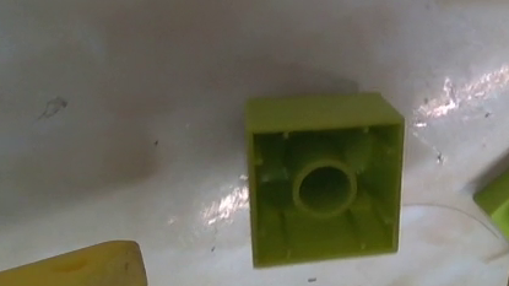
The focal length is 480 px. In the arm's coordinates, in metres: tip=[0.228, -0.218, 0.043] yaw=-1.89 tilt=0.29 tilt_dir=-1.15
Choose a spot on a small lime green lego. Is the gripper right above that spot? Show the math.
Small lime green lego: pixel (326, 195)
Where the gripper would land: (319, 245)
Offset right in the image ≈ 0.002 m
Offset up in the image ≈ 0.009 m
Image right, in the arm's axes = (cos(yaw), sin(yaw)) = (cos(-1.89), sin(-1.89)) = (-0.314, -0.949)
Image up, in the arm's axes = (-sin(yaw), cos(yaw)) = (0.949, -0.314)
Move = offset right × image right + offset up × image up = 0.002 × (-0.314, -0.949) + 0.009 × (0.949, -0.314) = (0.008, -0.005) m
Goal = tip + move = (0.228, -0.218) + (0.008, -0.005) = (0.236, -0.223) m
Distance to move = √(0.008² + (-0.005)²) = 0.009 m
Lined up (within 0.02 m)? 0.009 < 0.02, so yes
